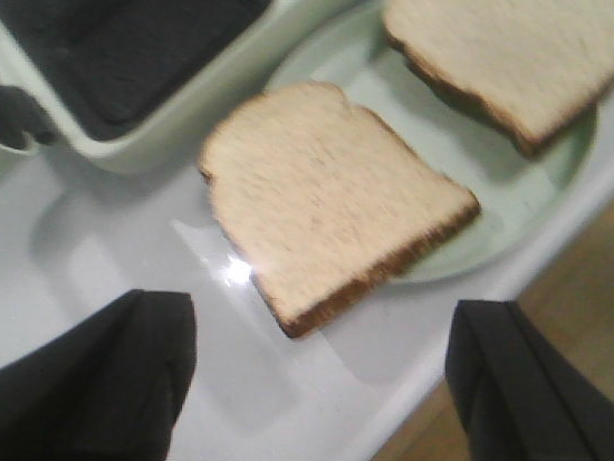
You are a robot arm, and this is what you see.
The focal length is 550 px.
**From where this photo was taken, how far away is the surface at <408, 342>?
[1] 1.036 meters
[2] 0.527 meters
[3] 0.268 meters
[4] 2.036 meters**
3

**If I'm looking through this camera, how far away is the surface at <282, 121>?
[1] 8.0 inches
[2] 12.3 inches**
2

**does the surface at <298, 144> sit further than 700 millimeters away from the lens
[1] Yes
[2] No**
2

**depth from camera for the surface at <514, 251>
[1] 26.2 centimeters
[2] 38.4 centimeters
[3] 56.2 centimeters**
1

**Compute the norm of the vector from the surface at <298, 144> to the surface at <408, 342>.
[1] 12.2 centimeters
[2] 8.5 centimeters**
1

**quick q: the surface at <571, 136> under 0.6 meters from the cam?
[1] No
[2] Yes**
2

